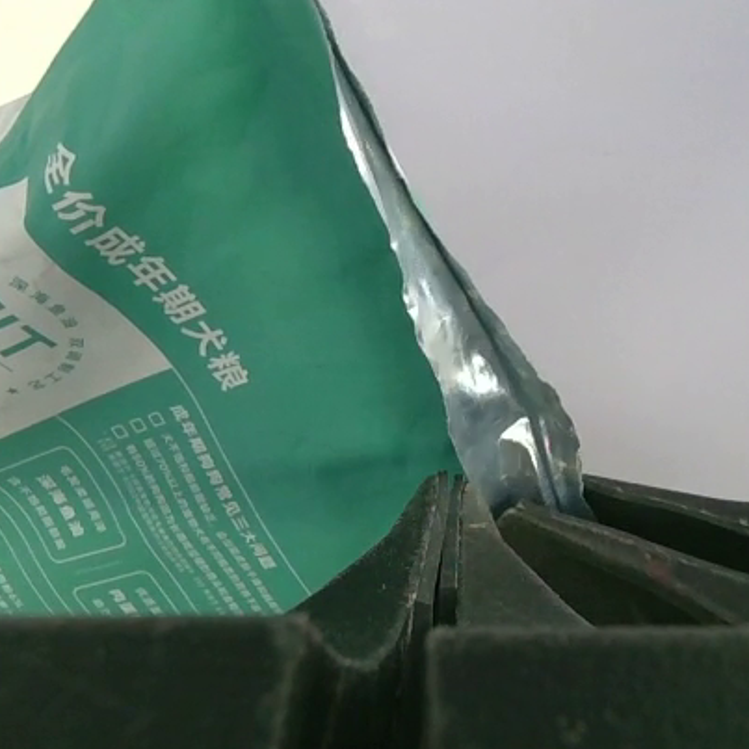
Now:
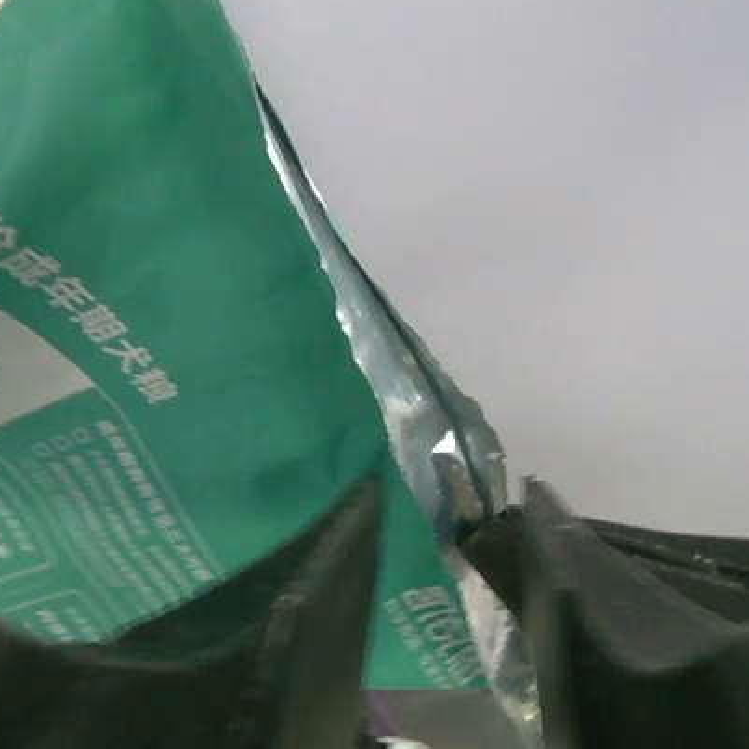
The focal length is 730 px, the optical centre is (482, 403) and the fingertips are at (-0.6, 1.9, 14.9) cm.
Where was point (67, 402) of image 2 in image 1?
[146, 383]
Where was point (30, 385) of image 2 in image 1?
[112, 364]
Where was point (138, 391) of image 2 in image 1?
[213, 375]
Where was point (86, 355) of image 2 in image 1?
[166, 336]
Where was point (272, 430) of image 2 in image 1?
[336, 418]
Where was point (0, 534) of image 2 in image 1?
[78, 513]
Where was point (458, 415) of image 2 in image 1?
[533, 401]
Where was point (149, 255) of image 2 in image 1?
[230, 235]
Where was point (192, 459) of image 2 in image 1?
[259, 447]
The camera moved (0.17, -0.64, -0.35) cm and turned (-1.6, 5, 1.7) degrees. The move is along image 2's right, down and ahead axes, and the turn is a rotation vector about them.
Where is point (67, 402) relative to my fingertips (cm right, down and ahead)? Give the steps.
In image 1: (146, 383)
Lens distortion: small
Without the rotation = (146, 383) rotated by (1.6, -5, -1.7) degrees = (64, 373)
Parallax in y = 373 - 402 = -29 px
Pixels from centre = 373 - 403 = -30 px
Depth = (focal length * move down - pixels from centre * move ahead) / parallax = (730 * (-0.64) - (-30) * (-0.35)) / (-29) = (-467.2 - 10.5) / (-29) = -477.7 / (-29) = 16.5 cm
Right of the camera = (x - centre x) * depth / focal length = (67 - 482) * 16.5 / 730 = -9.4 cm
Down from the camera = (y - centre y) * depth / focal length = (402 - 403) * 16.5 / 730 = 0.0 cm
From the fingertips = (right, down, depth) - fingertips = (-9.4, 0.0, 16.5) - (-0.6, 1.9, 14.9) = (-8.8, -1.9, 1.6) cm
Between the fingers? no
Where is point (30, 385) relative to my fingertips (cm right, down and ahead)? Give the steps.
In image 1: (112, 364)
Lens distortion: small
Without the rotation = (112, 364) rotated by (1.6, -5, -1.7) degrees = (26, 354)
Parallax in y = 354 - 385 = -31 px
Pixels from centre = 354 - 403 = -49 px
Depth = (focal length * move down - pixels from centre * move ahead) / parallax = (730 * (-0.64) - (-49) * (-0.35)) / (-31) = (-467.2 - 17.15) / (-31) = -484.35 / (-31) = 15.6 cm
Right of the camera = (x - centre x) * depth / focal length = (30 - 482) * 15.6 / 730 = -9.7 cm
Down from the camera = (y - centre y) * depth / focal length = (385 - 403) * 15.6 / 730 = -0.4 cm
From the fingertips = (right, down, depth) - fingertips = (-9.7, -0.4, 15.6) - (-0.6, 1.9, 14.9) = (-9.1, -2.3, 0.7) cm
Between the fingers? no
